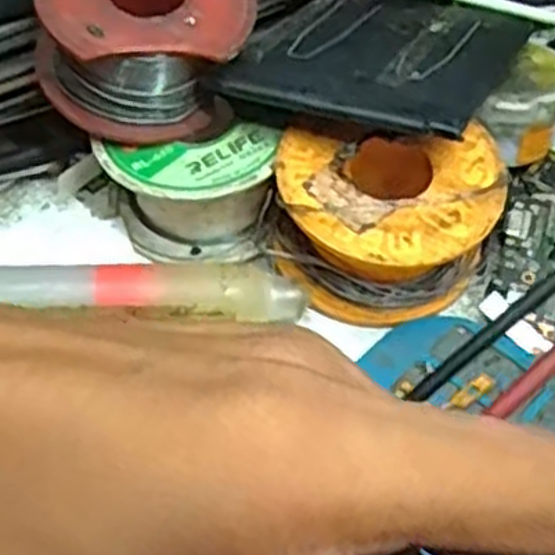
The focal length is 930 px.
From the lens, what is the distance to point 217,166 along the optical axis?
0.226 metres

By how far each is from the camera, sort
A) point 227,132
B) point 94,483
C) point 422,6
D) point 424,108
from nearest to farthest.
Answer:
point 94,483, point 424,108, point 227,132, point 422,6

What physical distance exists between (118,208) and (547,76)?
0.393ft

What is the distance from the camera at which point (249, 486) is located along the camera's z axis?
0.103 m

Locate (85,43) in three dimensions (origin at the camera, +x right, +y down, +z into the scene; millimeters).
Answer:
(-44, -53, 209)

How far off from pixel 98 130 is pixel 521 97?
107 mm

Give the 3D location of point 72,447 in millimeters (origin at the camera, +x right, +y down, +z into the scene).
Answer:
(-25, 20, 110)

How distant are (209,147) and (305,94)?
0.092ft

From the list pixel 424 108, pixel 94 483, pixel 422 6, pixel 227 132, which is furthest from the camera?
pixel 422 6

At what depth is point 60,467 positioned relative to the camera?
0.359 ft

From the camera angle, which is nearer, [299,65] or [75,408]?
[75,408]

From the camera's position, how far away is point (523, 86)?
246mm

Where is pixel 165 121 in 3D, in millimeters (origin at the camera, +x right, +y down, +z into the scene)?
(-28, -39, 232)

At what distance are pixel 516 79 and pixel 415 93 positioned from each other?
46mm

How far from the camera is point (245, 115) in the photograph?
0.771ft

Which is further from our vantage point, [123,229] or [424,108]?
[123,229]

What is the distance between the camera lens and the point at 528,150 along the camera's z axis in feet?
0.824

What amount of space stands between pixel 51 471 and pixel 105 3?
0.458 feet

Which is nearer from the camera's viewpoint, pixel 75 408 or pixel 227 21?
pixel 75 408

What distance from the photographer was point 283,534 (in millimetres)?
104

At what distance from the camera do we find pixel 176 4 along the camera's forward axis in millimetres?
219

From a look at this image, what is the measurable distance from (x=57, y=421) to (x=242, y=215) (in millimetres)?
136

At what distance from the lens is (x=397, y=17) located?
257 mm
